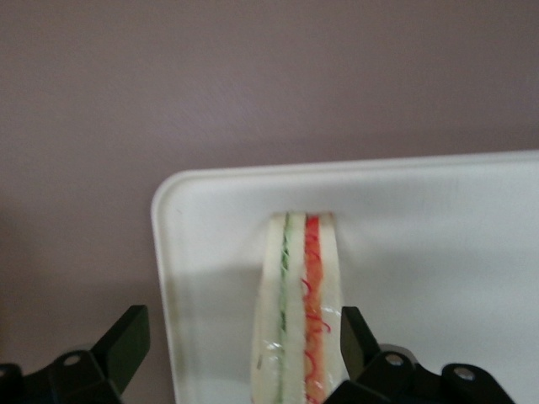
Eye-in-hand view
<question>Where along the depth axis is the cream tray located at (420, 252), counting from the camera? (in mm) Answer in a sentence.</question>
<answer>The camera sees the cream tray located at (420, 252) at a depth of 259 millimetres.</answer>
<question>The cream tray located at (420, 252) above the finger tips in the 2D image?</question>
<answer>Yes.</answer>
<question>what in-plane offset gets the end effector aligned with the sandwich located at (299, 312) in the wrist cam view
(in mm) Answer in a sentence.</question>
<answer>To face the sandwich located at (299, 312) head-on, the hand should translate 28 millimetres right and 12 millimetres down.</answer>
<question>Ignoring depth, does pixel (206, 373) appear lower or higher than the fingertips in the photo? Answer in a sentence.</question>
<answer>Pixel (206, 373) is lower in the photo.</answer>
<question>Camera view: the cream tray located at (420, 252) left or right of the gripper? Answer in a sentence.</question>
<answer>The cream tray located at (420, 252) is positioned to the gripper's right.</answer>
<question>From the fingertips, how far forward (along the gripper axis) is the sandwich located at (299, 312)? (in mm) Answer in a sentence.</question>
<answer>In the gripper's forward direction, the gap from the tips to the sandwich located at (299, 312) measures 21 millimetres.</answer>
